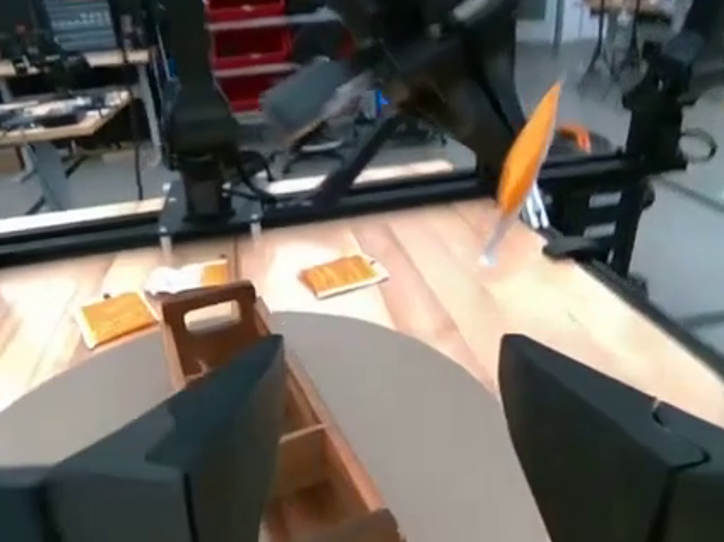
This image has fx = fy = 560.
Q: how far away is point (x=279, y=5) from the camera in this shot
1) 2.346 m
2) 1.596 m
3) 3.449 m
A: 3
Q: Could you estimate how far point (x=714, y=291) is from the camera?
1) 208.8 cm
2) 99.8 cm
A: 1
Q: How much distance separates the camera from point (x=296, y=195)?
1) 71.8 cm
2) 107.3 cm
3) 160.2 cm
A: 1
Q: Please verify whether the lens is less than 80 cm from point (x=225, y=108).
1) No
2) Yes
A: 2
